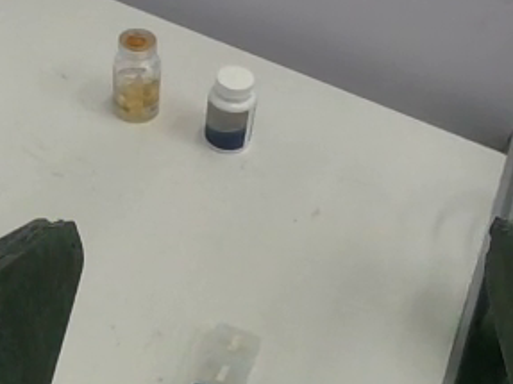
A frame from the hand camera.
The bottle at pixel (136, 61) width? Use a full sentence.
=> Measured across, the bottle at pixel (136, 61) comes to 4.9 centimeters.
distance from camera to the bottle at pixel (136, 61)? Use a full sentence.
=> From where the picture was taken, the bottle at pixel (136, 61) is about 72.4 centimeters away.
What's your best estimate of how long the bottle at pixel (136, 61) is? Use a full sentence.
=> Lengthwise, the bottle at pixel (136, 61) comes in at around 10.2 centimeters.
